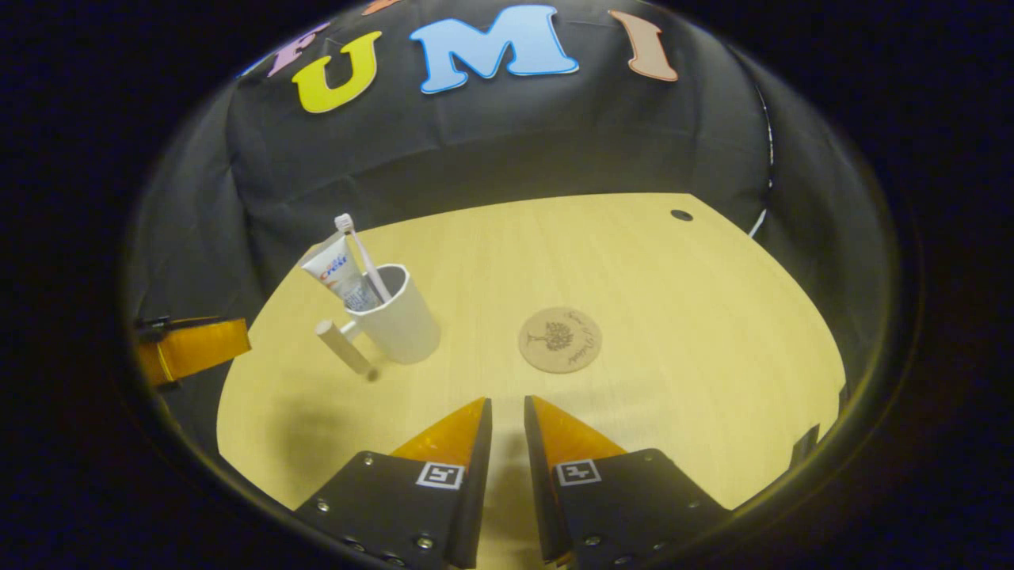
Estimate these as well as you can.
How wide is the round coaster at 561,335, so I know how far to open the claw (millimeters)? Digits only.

91

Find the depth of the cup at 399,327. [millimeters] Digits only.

240

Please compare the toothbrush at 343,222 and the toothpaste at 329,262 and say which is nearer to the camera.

toothpaste

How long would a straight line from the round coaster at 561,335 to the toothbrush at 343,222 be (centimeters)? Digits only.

25.8

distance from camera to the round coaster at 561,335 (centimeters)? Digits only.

28.0

